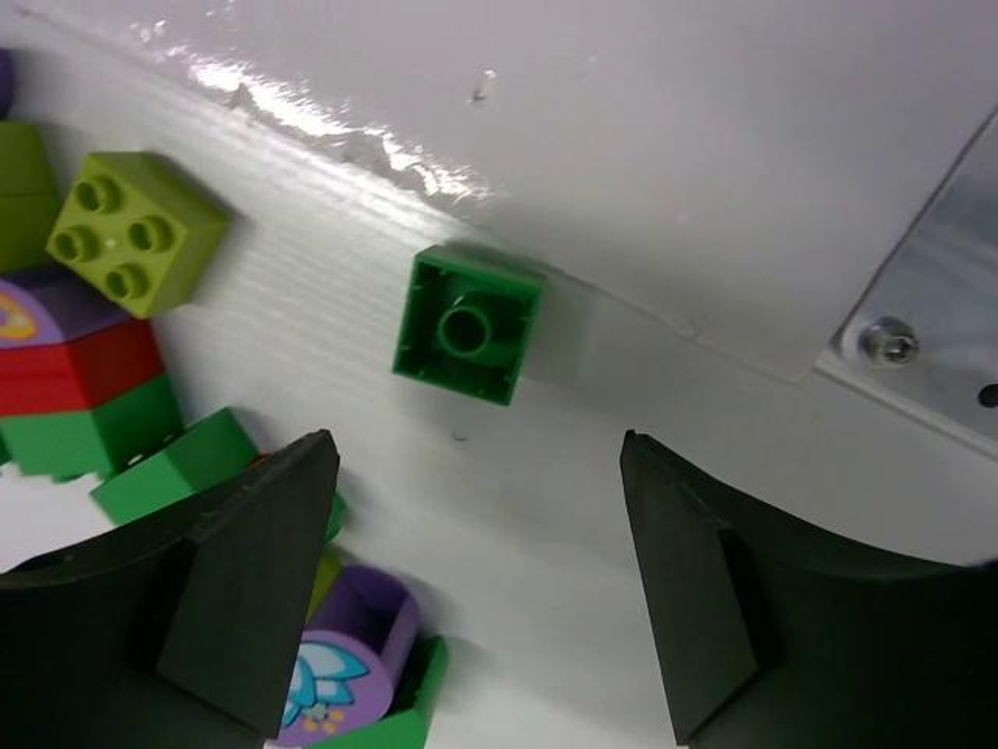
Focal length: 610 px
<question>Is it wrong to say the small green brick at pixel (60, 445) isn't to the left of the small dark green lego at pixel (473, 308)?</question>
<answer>Yes.</answer>
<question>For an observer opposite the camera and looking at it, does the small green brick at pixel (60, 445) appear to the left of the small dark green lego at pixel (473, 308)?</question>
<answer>No.</answer>
